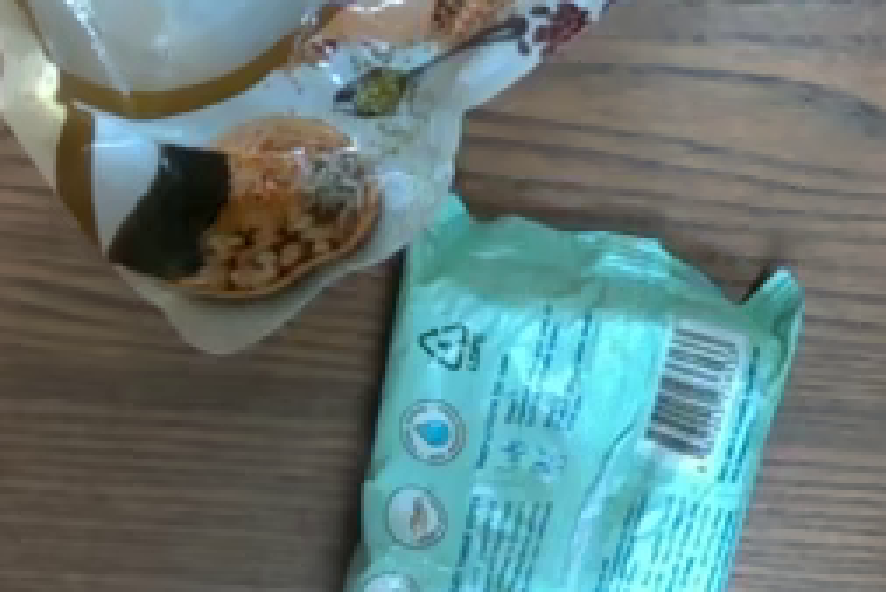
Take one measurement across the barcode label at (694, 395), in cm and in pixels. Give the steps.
Actual size ≈ 2.5 cm
Edges: (678, 457), (712, 332)
Size in the image = √((712 - 678)² + (457 - 332)²) = 130 px
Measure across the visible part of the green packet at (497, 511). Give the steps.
Actual size ≈ 7.5 cm
Edges: (364, 484), (731, 560)
Size in the image = √((731 - 364)² + (560 - 484)²) = 375 px
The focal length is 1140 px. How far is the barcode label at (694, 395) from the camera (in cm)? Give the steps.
Depth = focal length · actual size / size in the image = 1140 · 2.5 / 130 = 21.9 cm
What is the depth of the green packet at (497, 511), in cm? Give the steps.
Depth = focal length · actual size / size in the image = 1140 · 7.5 / 375 = 22.8 cm
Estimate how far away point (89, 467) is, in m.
0.24
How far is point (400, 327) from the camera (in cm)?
21.5
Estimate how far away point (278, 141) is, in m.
0.19
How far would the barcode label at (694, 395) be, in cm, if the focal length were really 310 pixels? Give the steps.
Depth = focal length · actual size / size in the image = 310 · 2.5 / 130 = 6.0 cm
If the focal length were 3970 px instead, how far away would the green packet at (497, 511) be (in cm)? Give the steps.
Depth = focal length · actual size / size in the image = 3970 · 7.5 / 375 = 79.4 cm
